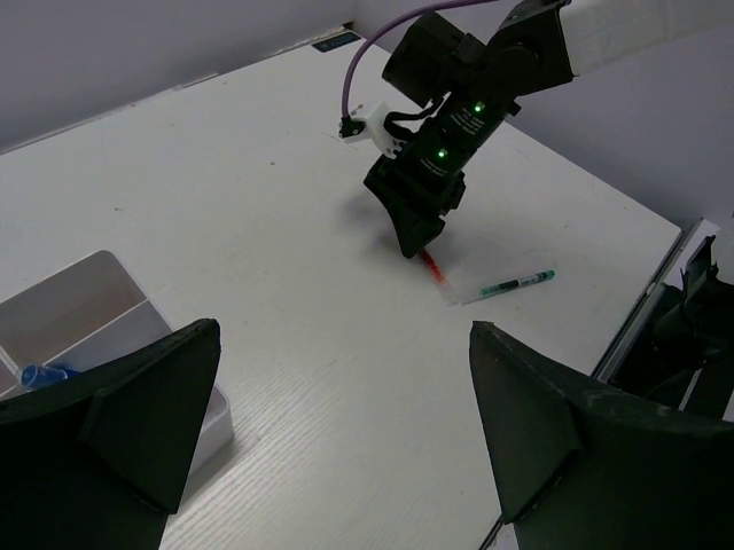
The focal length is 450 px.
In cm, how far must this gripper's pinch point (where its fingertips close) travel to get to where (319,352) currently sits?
32.7

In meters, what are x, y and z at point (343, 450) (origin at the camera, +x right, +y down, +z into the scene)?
(-0.014, 0.158, 0.415)

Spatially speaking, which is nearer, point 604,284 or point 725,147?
point 604,284

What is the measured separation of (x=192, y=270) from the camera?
0.505 m

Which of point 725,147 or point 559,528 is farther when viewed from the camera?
point 725,147

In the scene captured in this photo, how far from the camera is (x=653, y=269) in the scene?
2.017 ft

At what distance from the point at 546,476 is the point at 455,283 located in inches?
18.53

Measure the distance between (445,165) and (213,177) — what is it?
31.3 centimetres

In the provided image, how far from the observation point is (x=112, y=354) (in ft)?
1.161

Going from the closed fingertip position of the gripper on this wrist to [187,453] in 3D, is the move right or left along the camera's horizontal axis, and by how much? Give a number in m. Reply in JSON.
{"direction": "left", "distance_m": 0.042}

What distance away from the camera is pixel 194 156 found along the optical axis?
2.009 feet

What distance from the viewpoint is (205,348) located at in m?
0.137

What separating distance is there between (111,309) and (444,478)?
1.089 feet

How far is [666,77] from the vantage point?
0.631 m

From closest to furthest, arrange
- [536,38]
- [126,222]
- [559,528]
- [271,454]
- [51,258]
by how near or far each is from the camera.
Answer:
1. [559,528]
2. [536,38]
3. [271,454]
4. [51,258]
5. [126,222]

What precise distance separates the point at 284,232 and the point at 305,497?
11.95 inches

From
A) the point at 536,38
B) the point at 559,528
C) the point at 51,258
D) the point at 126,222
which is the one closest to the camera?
the point at 559,528

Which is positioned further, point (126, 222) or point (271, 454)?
point (126, 222)

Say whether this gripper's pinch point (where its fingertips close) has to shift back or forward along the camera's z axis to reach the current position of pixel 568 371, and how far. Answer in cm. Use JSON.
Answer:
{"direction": "back", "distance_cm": 5.2}

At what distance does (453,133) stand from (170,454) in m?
0.393

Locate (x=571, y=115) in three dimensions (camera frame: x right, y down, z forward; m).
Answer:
(0.356, -0.274, 0.744)

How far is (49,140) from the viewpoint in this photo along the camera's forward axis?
1.928 ft

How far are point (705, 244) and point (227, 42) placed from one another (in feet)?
2.425

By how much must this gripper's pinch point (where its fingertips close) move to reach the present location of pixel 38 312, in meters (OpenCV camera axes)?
(-0.233, 0.008, 0.182)

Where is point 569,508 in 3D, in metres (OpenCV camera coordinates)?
(0.036, 0.040, 0.077)

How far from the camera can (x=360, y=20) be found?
0.930 meters

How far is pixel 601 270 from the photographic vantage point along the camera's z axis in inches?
23.56
